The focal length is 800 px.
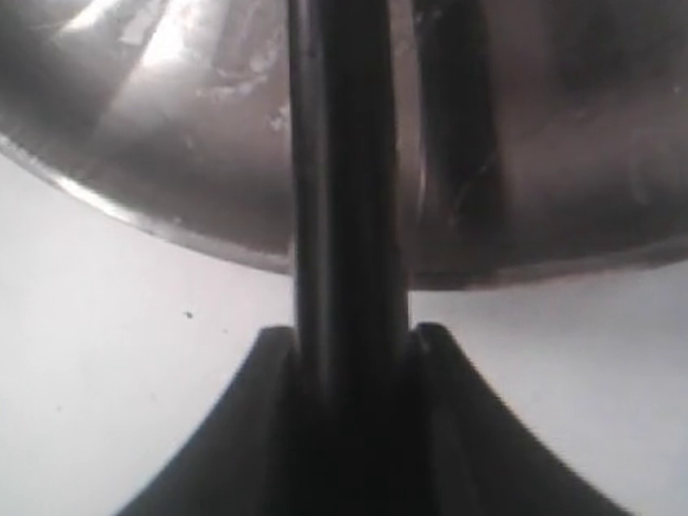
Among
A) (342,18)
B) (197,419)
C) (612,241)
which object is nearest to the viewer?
(342,18)

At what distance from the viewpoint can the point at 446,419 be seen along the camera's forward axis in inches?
3.34

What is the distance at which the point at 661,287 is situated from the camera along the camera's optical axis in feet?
0.465

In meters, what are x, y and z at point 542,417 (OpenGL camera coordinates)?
(0.038, -0.030, -0.156)

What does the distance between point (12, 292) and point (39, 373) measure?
20mm

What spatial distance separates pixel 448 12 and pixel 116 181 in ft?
0.225

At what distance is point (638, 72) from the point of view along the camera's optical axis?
0.127m

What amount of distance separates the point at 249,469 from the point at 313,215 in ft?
0.106

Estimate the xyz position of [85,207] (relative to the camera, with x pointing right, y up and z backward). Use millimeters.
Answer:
(-55, 11, -171)

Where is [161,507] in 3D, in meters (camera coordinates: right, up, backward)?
(-0.016, -0.022, -0.072)

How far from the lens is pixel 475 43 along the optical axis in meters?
0.132

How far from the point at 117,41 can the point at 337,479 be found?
0.093 metres

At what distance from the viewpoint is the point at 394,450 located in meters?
0.097

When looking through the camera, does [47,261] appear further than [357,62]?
Yes

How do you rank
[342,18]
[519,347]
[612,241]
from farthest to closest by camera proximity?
[519,347] → [612,241] → [342,18]

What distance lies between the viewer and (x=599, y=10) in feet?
0.413

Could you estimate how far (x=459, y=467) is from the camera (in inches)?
3.04

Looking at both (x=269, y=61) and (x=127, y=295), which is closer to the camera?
(x=269, y=61)

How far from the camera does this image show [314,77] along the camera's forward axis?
96mm

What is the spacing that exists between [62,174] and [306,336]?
77 mm

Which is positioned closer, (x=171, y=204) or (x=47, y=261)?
(x=171, y=204)

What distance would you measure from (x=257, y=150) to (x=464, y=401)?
0.073 m

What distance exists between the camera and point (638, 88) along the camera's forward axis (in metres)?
0.127
